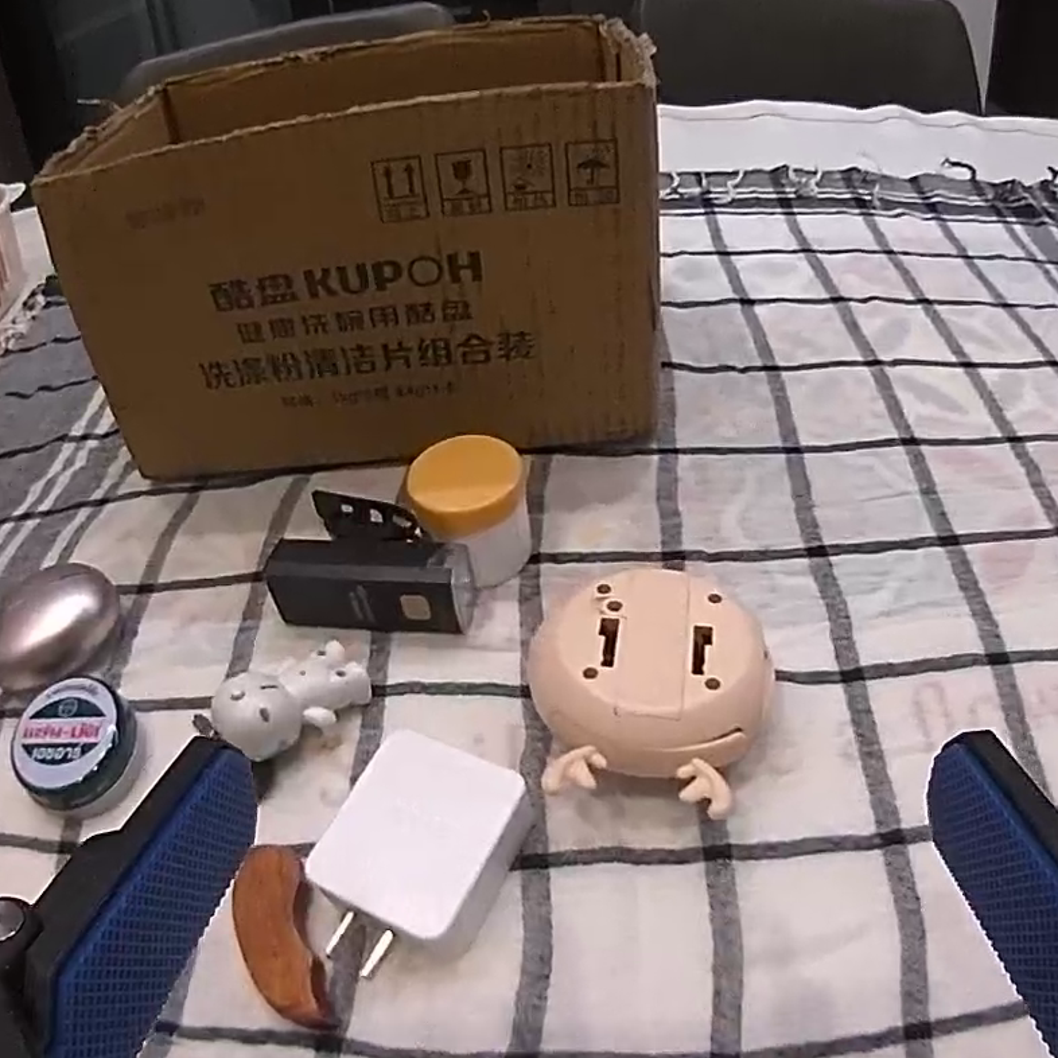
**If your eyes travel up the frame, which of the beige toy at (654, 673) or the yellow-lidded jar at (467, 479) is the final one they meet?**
the yellow-lidded jar

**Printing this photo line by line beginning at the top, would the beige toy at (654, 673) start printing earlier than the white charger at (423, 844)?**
yes

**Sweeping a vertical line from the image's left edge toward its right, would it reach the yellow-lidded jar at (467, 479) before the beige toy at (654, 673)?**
yes

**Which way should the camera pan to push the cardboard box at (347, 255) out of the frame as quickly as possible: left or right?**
right

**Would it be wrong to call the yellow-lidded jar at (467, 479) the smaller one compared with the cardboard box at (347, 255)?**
no

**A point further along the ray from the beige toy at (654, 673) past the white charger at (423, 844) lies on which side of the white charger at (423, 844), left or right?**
left

